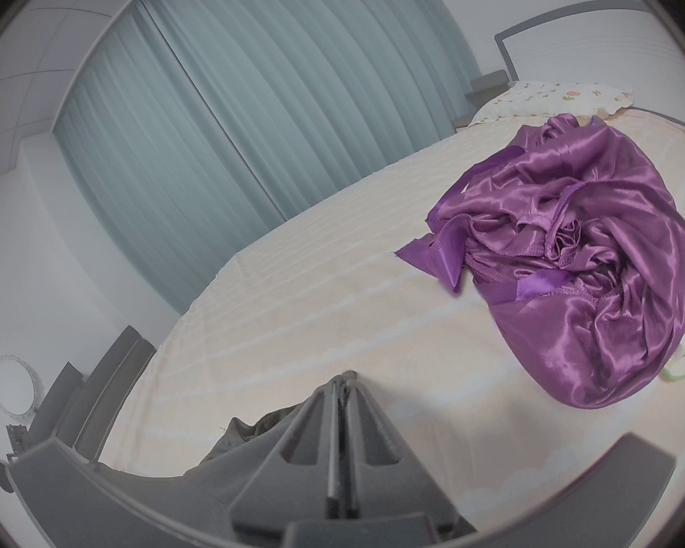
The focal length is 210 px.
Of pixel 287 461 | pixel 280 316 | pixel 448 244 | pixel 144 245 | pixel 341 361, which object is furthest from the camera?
pixel 144 245

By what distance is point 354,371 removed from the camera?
0.603 ft

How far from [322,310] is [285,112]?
1374mm

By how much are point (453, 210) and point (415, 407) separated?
0.193m

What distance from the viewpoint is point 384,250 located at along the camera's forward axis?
0.328 m

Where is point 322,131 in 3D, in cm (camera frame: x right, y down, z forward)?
(-12.1, -89.8, 115.8)

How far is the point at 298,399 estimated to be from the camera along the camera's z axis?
18.7 cm

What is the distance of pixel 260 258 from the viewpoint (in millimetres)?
734

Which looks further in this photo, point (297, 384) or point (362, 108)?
point (362, 108)

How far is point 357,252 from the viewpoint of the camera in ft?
1.212

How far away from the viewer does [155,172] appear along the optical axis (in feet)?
3.881

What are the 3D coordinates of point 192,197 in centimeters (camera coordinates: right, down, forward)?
(-116.0, -60.6, 134.1)

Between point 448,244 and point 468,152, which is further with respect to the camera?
point 468,152

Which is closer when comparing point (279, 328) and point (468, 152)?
point (279, 328)

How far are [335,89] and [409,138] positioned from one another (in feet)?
1.853

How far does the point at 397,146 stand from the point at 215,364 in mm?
1469

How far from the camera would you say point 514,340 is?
120mm

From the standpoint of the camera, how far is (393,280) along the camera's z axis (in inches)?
10.34

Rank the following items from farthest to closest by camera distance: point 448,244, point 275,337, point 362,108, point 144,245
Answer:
1. point 144,245
2. point 362,108
3. point 275,337
4. point 448,244

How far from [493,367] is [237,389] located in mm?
288

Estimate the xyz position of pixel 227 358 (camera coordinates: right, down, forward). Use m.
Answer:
(-0.195, 0.144, 0.308)

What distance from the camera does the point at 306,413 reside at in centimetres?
6.6

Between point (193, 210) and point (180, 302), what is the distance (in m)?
1.115
